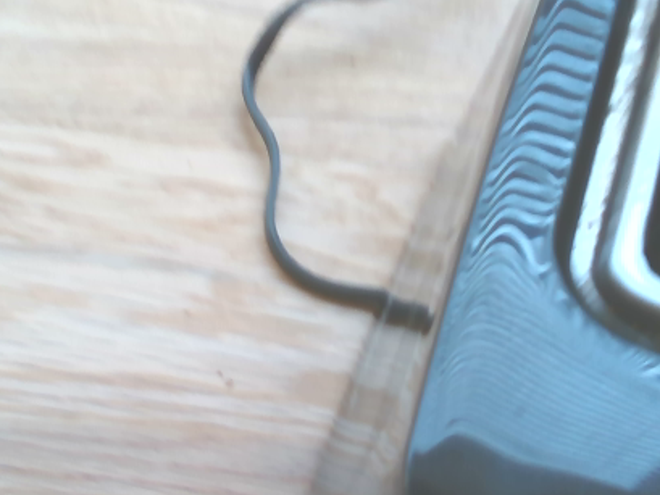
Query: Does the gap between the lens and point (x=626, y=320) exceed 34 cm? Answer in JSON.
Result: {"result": false}
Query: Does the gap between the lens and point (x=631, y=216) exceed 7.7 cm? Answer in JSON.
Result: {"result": true}
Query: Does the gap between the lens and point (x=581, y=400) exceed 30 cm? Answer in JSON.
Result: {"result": false}
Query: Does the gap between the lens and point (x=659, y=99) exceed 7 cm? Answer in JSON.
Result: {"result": true}
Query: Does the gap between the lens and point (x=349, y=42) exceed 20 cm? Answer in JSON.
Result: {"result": true}
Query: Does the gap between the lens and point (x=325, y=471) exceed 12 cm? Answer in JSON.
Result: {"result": true}
